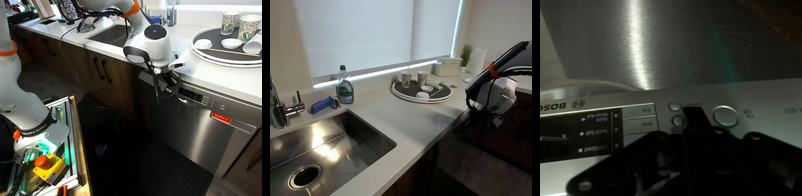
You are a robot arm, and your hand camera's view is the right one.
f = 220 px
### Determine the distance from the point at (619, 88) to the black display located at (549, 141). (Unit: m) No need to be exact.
About 0.10 meters.

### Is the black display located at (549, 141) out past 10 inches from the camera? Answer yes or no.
No.

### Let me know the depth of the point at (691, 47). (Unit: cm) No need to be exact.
About 32 centimeters.

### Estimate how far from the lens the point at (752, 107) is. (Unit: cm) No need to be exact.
About 21 centimeters.

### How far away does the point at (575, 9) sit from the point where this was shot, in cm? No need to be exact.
About 44 centimeters.

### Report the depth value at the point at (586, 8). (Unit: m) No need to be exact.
About 0.44 meters.

